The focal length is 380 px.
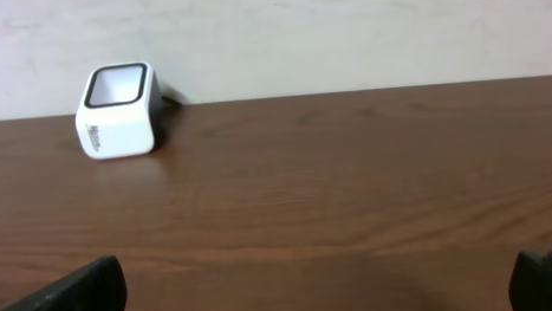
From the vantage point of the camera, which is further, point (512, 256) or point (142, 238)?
point (142, 238)

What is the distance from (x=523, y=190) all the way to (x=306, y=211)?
20.9 cm

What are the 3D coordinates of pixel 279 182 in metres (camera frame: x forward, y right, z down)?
(0.411, 0.005, 0.029)

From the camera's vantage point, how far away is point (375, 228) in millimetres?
333

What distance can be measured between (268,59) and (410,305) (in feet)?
1.360

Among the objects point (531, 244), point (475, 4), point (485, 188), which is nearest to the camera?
point (531, 244)

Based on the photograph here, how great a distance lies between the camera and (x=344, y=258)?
30.9cm

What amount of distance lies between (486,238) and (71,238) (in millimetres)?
375

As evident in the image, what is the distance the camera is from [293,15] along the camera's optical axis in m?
0.541

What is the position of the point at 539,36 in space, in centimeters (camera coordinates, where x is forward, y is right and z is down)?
(53.1, 39.2, -17.8)

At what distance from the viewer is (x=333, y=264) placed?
12.04 inches

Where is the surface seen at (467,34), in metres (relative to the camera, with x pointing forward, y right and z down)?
(0.538, 0.283, -0.178)

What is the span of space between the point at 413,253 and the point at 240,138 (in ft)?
0.906

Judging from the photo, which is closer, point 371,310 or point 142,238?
point 371,310

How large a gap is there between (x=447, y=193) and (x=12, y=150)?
56.9cm

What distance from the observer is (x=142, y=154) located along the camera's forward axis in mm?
503

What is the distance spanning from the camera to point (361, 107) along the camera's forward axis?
542 mm

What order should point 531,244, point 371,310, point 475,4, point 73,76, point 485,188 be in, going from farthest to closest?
1. point 73,76
2. point 475,4
3. point 485,188
4. point 531,244
5. point 371,310

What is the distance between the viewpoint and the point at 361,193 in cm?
37.8

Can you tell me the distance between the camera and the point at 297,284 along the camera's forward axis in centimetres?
29.4

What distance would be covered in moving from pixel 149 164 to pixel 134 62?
0.155 meters

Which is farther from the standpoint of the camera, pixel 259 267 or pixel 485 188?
pixel 485 188

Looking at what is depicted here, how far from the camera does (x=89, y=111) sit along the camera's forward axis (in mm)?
476
